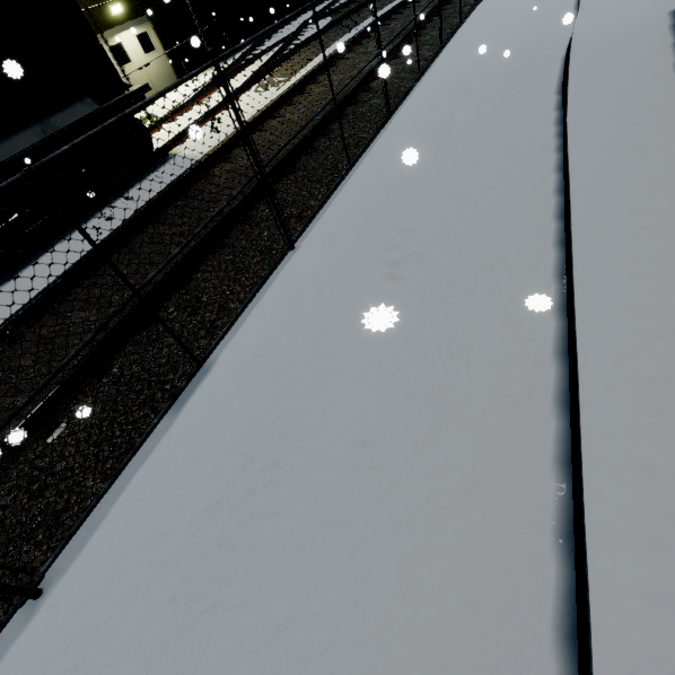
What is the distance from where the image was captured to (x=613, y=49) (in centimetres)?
610

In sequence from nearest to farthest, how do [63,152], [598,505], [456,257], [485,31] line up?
[598,505] < [63,152] < [456,257] < [485,31]

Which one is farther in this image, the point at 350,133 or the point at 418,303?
the point at 350,133

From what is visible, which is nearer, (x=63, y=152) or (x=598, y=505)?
(x=598, y=505)

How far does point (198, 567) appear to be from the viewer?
2.76 meters

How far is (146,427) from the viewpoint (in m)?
3.41

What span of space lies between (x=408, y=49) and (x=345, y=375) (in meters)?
3.44

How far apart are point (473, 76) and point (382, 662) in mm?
9442

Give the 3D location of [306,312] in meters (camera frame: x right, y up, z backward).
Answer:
(-0.34, 0.28, -3.91)

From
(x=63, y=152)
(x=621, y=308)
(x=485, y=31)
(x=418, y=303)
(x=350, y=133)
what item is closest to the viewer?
(x=63, y=152)

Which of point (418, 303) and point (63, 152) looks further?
point (418, 303)

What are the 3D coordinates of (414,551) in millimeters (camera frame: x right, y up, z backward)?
(533, -1480, -2510)

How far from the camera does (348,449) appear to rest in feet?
9.93

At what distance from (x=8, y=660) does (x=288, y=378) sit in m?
2.71

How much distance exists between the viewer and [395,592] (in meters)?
2.38

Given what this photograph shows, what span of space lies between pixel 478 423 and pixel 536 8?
11337 mm

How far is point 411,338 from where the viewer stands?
3.67 metres

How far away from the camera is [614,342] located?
103 inches

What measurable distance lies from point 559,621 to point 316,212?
4977 millimetres

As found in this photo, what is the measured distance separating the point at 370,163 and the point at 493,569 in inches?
224

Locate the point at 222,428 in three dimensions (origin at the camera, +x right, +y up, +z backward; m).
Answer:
(-1.03, -0.81, -3.23)

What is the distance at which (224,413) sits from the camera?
131 inches

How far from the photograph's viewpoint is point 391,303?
155 inches
